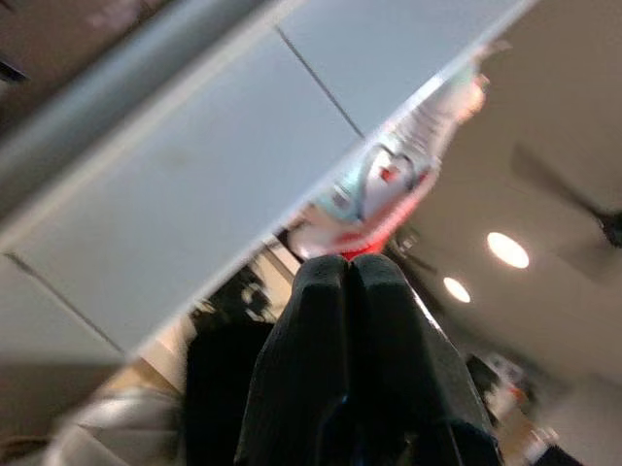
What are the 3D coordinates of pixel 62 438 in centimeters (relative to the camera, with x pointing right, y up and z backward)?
(-13.9, -11.1, -21.1)

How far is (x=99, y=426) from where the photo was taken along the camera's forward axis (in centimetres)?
22.0

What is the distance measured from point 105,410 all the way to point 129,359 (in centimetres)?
8.4

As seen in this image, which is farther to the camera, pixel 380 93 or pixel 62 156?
pixel 380 93

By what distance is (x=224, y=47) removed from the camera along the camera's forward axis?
27.9 cm

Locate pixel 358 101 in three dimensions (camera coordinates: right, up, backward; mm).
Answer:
(34, 115, -338)

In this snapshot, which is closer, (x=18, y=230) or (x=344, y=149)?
(x=18, y=230)

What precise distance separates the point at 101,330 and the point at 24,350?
5.3 cm

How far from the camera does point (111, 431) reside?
0.728 feet

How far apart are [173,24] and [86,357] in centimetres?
25.3

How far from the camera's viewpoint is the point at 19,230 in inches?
10.58

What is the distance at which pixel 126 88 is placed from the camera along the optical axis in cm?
26.5

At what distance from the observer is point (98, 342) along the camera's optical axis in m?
0.298

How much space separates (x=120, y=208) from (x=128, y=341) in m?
0.105

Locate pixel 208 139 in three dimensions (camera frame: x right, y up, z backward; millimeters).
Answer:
(-85, 73, -300)

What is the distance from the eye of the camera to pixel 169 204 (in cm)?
30.0

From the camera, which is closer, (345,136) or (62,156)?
(62,156)

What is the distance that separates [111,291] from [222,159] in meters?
0.132

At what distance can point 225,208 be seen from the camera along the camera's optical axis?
1.029 ft

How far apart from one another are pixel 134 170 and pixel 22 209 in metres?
0.076

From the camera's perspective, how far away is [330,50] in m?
0.321
